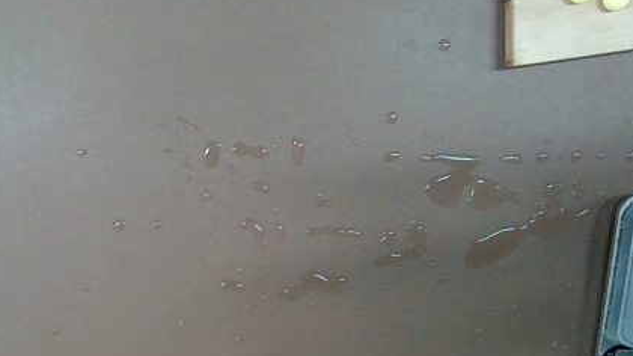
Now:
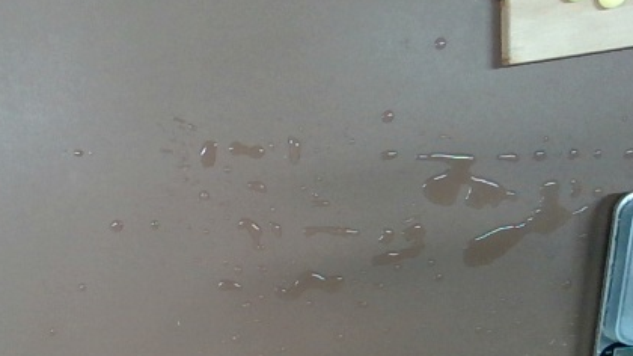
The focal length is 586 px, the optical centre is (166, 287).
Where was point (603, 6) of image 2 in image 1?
[607, 9]
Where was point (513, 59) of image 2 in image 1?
[517, 61]
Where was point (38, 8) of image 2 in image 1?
[42, 7]
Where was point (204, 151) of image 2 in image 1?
[207, 151]
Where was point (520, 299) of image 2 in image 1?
[522, 301]
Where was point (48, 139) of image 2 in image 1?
[52, 138]
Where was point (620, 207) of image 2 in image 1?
[622, 209]
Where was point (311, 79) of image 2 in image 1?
[314, 79]
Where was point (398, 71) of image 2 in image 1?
[402, 72]
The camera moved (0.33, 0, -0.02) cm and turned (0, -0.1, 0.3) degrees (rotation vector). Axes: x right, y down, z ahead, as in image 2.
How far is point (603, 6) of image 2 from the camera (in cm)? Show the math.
Match in image 1: (607, 9)
Lens distortion: small
Corrected for the turn = (607, 9) rotated by (0, 0.1, -0.3) degrees = (607, 6)
Disparity in x = 607 − 603 = 4 px, too small to triangulate
Estimated depth ≈ 51.7 cm
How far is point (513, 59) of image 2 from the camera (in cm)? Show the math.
Match in image 1: (517, 61)
Lens distortion: small
Corrected for the turn = (517, 61) rotated by (0, 0.1, -0.3) degrees = (517, 59)
Disparity in x = 517 − 513 = 4 px, too small to triangulate
Estimated depth ≈ 53.5 cm
